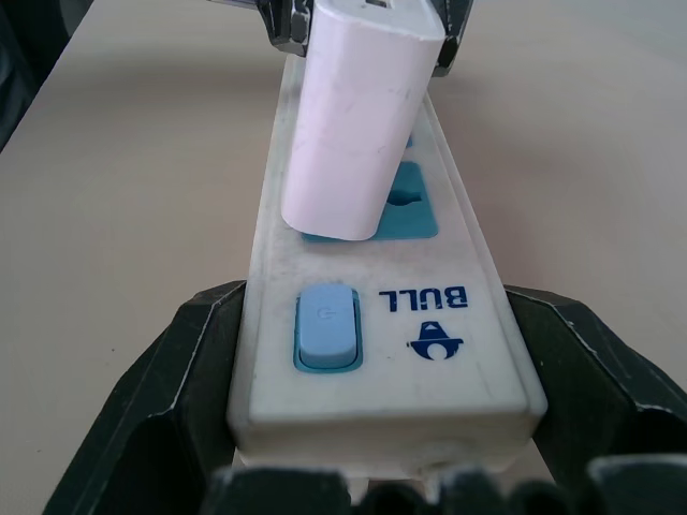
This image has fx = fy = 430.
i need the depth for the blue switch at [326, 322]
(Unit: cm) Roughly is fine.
8 cm
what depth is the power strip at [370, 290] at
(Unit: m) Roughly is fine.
0.09 m
